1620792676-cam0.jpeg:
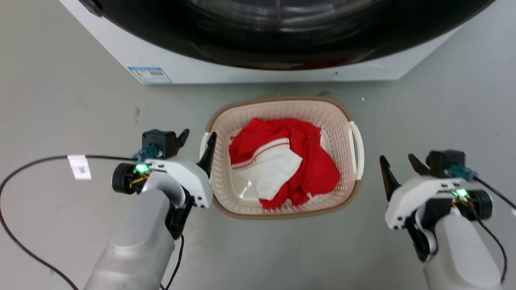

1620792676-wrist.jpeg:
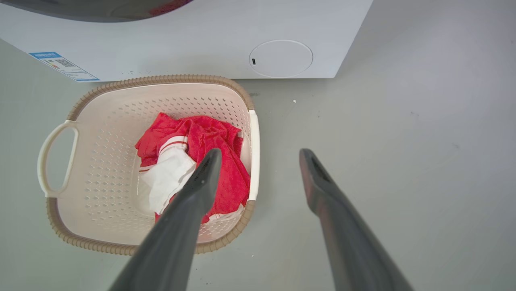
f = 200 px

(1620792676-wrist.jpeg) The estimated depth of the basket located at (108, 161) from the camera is 0.37 metres.
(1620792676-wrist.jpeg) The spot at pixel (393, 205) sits 0.37 metres from the camera.
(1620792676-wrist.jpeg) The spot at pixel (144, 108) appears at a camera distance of 0.38 metres.
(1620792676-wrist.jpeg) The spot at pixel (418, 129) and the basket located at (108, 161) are 0.61 metres apart.
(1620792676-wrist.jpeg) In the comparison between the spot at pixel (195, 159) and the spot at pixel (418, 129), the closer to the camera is the spot at pixel (195, 159).
